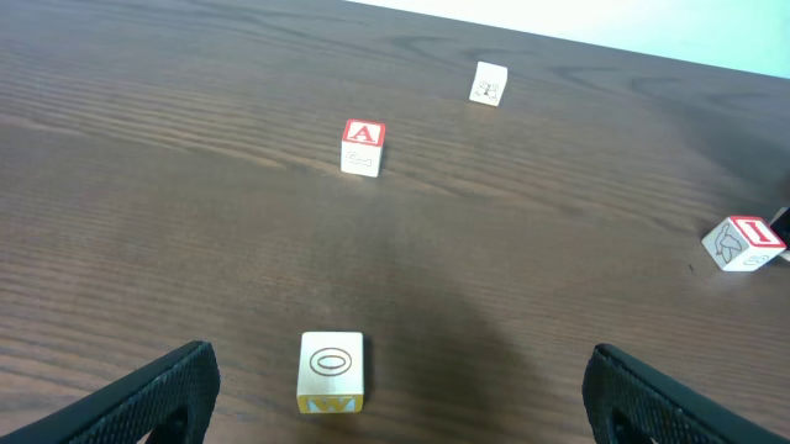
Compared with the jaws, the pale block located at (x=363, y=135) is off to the left.
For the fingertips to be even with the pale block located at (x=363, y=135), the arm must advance 23 centimetres.
